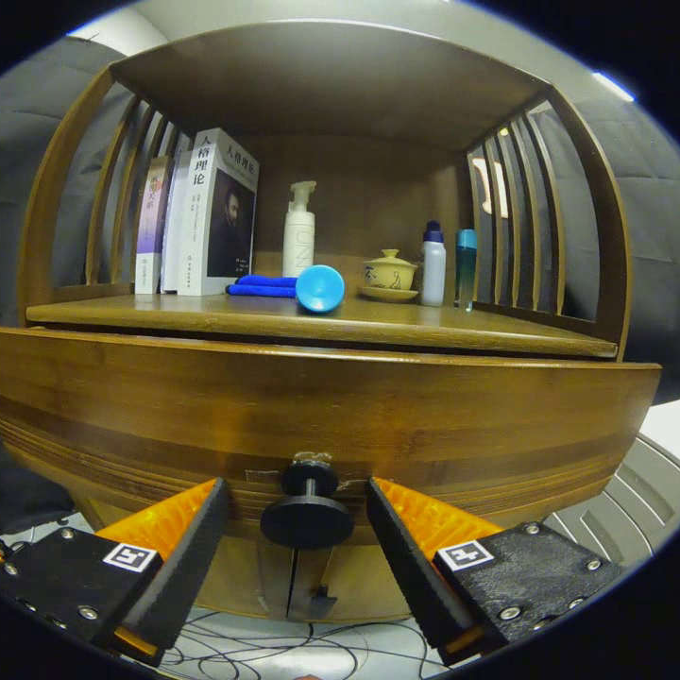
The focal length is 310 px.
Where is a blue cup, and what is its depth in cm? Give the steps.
Location: (320, 288)
Edges: (295, 289), (344, 289)
Apparent size = 344 − 295 = 49 px
True size ≈ 3.1 cm
Distance = focal length × true size / apparent size = 310 × 3.1 / 49 = 19.6 cm
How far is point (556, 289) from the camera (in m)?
0.246
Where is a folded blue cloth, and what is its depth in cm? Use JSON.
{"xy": [262, 289], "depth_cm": 37.1}
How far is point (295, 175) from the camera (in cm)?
47.3
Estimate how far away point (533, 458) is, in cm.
13.2
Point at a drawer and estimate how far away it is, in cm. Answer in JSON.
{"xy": [316, 416], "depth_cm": 13.3}
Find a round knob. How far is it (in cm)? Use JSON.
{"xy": [308, 517], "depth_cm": 11.1}
